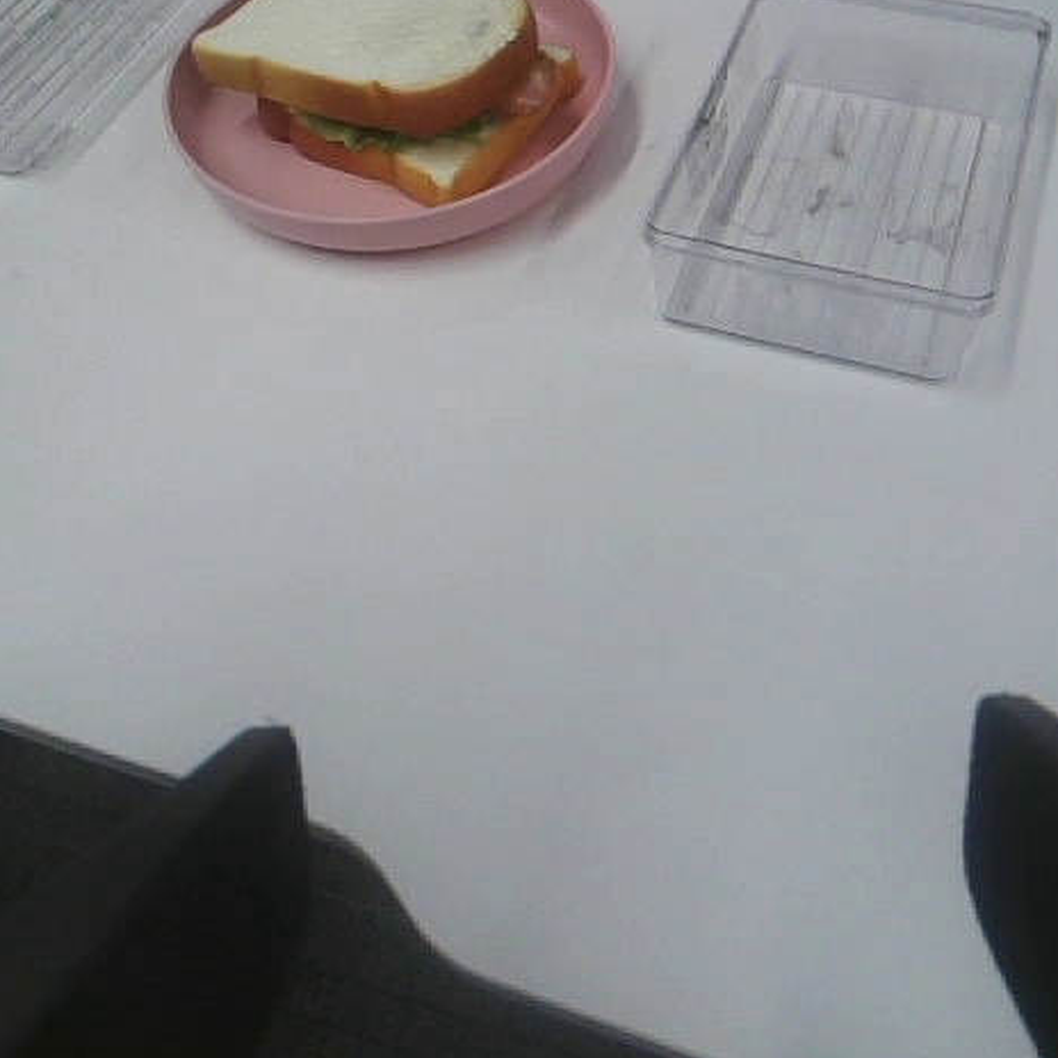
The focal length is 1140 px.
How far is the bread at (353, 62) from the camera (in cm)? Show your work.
Physical size: about 14.4 cm
Edges: (197, 62), (532, 62)
Size in pixels = 532 - 197 = 335 px
Depth = focal length * physical size / size in pixels = 1140 * 14.4 / 335 = 49.0 cm
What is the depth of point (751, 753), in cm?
35.7
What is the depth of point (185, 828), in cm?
9.3
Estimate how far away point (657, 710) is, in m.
0.366
